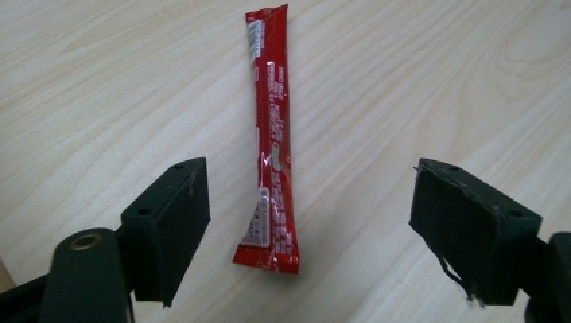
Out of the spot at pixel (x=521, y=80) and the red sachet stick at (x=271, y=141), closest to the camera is the red sachet stick at (x=271, y=141).
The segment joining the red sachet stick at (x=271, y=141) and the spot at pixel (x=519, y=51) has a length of 17.9cm.
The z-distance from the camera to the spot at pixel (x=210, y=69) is 16.8cm.
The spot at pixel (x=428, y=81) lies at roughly 17.6cm from the camera.
